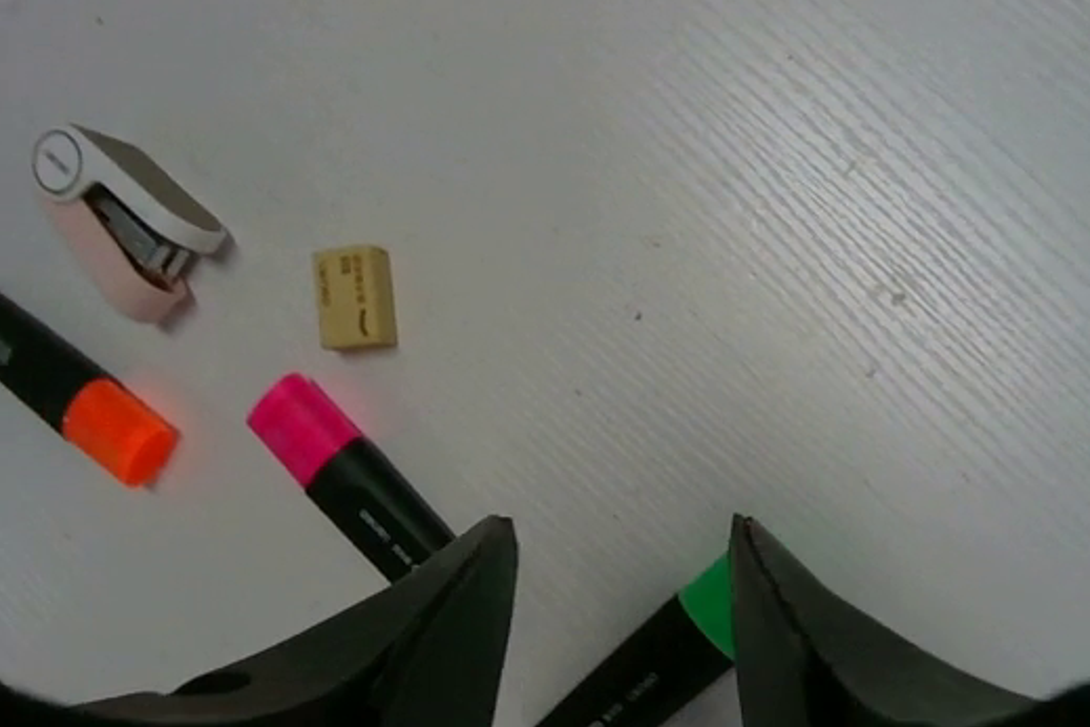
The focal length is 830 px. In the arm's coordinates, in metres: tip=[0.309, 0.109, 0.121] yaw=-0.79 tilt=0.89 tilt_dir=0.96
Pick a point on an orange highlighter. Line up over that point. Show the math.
Orange highlighter: at (64, 389)
Spot straight below the gripper: (710, 493)
Error right in the image ≈ -0.232 m
Error up in the image ≈ 0.031 m
Image right, in the arm's axes = (cos(yaw), sin(yaw)) = (cos(-0.79), sin(-0.79)) = (0.704, -0.710)
Image up, in the arm's axes = (-sin(yaw), cos(yaw)) = (0.710, 0.704)
Move = error right × image right + error up × image up = -0.232 × (0.704, -0.710) + 0.031 × (0.710, 0.704) = (-0.141, 0.187) m
Target = tip + move = (0.309, 0.109) + (-0.141, 0.187) = (0.168, 0.296) m
Length of the move = √((-0.141)² + 0.187²) = 0.234 m
Already lined up (within 0.02 m)? 0.234 ≥ 0.02, so no
